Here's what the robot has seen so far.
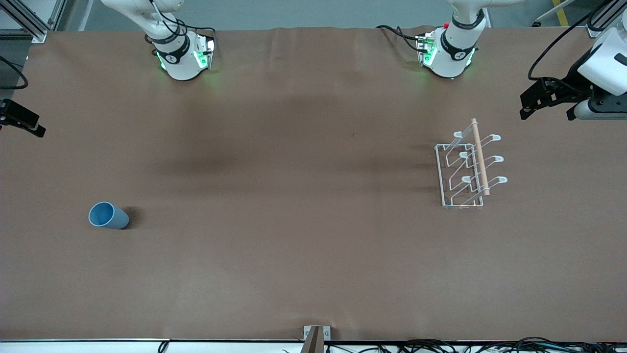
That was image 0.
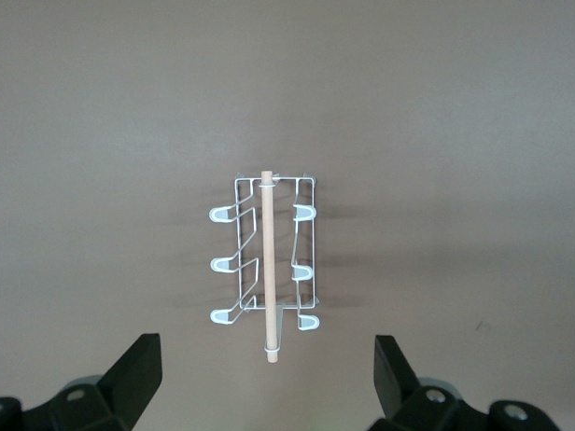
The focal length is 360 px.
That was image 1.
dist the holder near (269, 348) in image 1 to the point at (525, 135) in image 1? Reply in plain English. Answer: Straight-line distance, the holder near (269, 348) in image 1 to the point at (525, 135) in image 1: 53.5 cm.
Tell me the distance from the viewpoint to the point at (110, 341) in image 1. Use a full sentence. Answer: The distance between the lens and the point at (110, 341) in image 1 is 66.2 cm.
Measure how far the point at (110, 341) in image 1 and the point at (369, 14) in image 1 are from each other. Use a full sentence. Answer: The actual distance between the point at (110, 341) in image 1 and the point at (369, 14) in image 1 is close to 72.4 cm.
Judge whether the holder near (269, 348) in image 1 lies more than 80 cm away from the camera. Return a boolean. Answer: false
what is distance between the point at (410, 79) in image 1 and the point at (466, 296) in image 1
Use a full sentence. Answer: The vector from the point at (410, 79) in image 1 to the point at (466, 296) in image 1 has a length of 38.5 cm.
